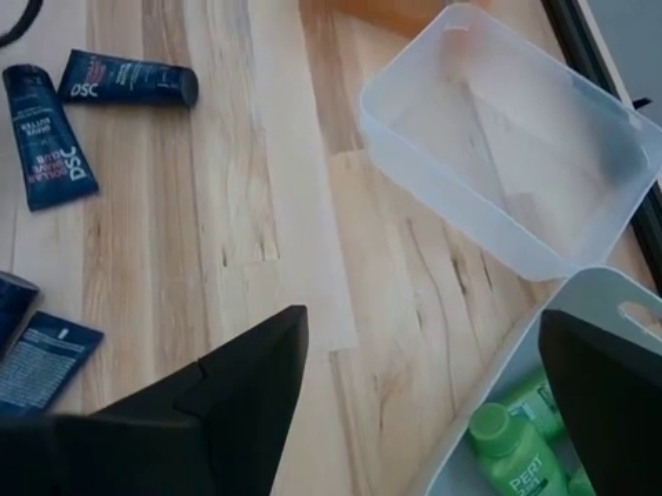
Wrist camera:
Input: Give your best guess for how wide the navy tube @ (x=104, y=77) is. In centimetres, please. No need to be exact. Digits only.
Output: 3
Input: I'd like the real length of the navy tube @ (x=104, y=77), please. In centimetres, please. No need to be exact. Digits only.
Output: 10
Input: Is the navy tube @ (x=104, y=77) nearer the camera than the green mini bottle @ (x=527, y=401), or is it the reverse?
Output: green mini bottle
